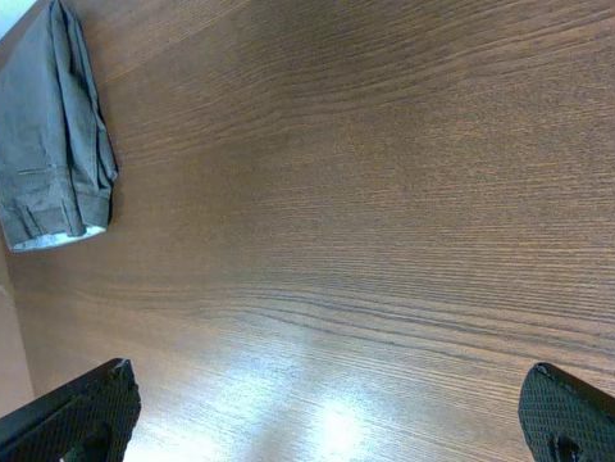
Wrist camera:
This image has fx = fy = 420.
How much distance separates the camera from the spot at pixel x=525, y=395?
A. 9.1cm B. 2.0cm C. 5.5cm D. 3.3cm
A
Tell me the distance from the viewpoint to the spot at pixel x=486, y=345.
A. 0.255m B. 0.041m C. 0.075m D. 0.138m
A
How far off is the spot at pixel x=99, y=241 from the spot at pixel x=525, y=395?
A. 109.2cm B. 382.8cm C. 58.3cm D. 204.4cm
C
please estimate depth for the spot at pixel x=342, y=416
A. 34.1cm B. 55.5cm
A
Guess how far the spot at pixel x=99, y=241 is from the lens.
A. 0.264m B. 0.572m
B
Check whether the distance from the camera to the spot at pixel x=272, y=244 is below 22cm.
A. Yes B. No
B
